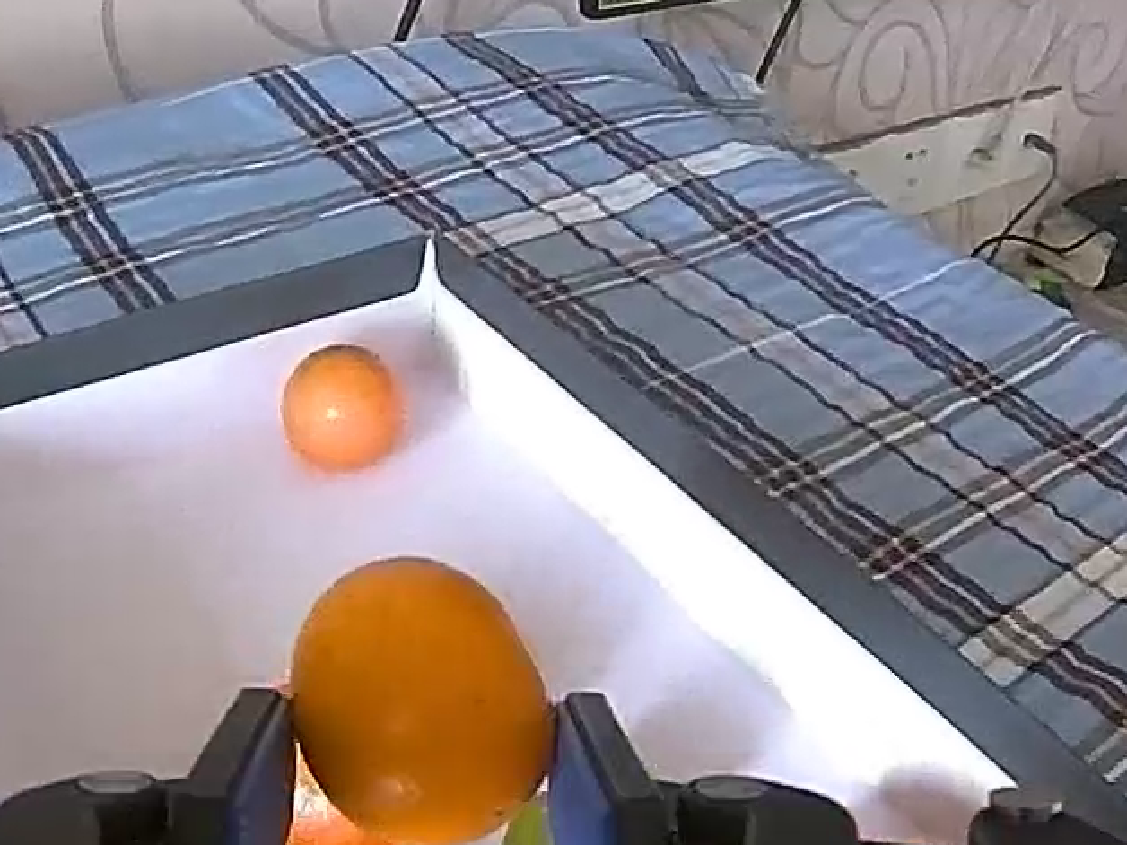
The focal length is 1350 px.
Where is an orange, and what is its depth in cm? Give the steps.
Location: (411, 682)
Endpoints: (350, 573), (481, 835)
Size in pixels = √((481 - 350)² + (835 - 573)²) = 293 px
Physical size ≈ 3.3 cm
Distance = focal length · physical size / size in pixels = 1350 · 3.3 / 293 = 15.2 cm
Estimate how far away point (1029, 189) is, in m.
1.124
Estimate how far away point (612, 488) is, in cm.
31.4
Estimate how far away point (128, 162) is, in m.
0.449
